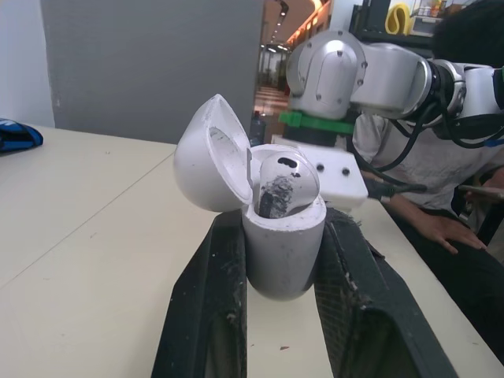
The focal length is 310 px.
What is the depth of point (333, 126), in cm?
26.7
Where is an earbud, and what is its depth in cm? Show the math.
Location: (289, 179)
Endpoints: (289, 152), (289, 213)
Apparent size = 213 - 152 = 61 px
Actual size ≈ 1.5 cm
Depth = focal length × actual size / apparent size = 310 × 1.5 / 61 = 7.6 cm
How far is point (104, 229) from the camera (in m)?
0.348
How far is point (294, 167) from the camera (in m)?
0.074
